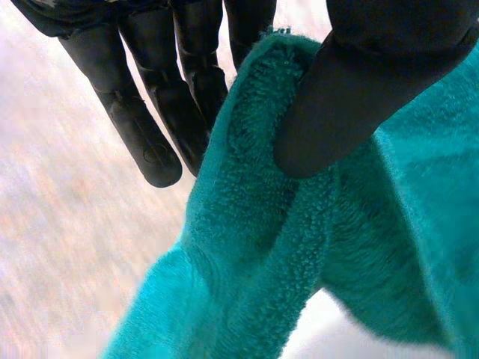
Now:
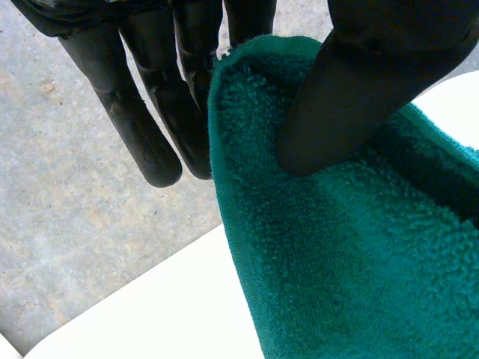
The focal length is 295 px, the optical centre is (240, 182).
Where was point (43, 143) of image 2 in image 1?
[69, 238]
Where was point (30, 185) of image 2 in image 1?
[51, 281]
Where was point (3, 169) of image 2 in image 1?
[29, 265]
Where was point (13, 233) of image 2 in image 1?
[27, 332]
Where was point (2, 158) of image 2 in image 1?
[30, 254]
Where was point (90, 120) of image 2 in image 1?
[114, 215]
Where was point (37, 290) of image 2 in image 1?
out of view
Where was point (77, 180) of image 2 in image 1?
[97, 274]
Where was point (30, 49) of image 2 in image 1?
[68, 155]
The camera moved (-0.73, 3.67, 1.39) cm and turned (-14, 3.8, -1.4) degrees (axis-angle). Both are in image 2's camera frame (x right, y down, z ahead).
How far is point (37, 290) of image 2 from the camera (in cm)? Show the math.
Same point in image 1: out of view, so can't triangulate
Estimated depth: about 57.5 cm
